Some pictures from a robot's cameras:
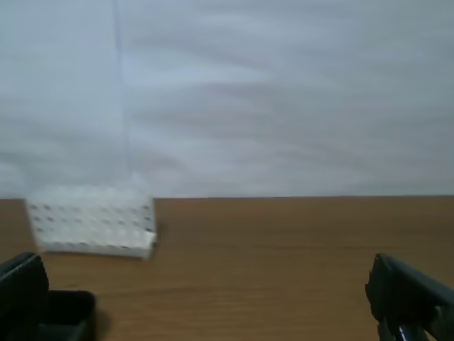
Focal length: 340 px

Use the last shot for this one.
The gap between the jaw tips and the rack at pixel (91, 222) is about 42.5 centimetres.
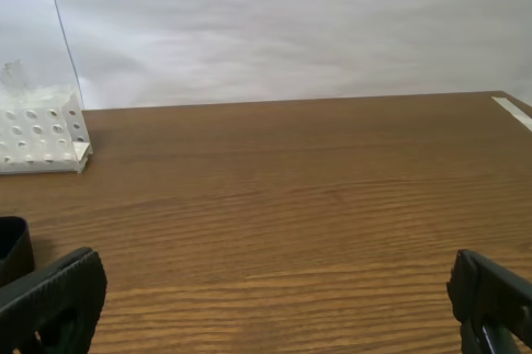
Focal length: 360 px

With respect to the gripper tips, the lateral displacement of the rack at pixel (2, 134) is 32.0 centimetres left.
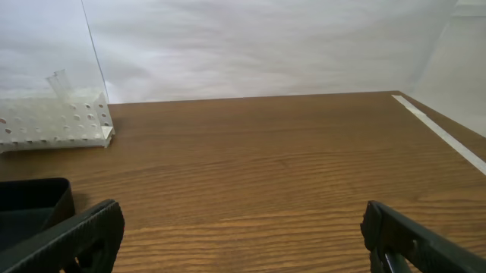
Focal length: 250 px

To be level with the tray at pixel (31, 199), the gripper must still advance 16.1 centimetres.
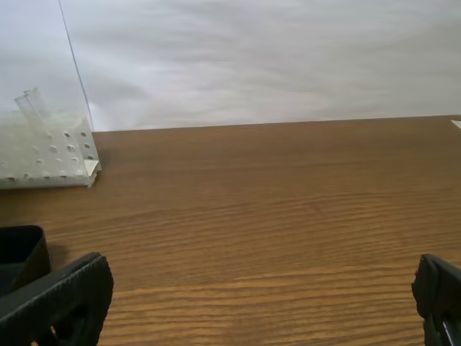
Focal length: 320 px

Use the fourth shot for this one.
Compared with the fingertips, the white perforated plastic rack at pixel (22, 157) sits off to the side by 32.2 centimetres left.
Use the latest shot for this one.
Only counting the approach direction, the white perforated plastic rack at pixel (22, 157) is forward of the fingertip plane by 29.6 centimetres.
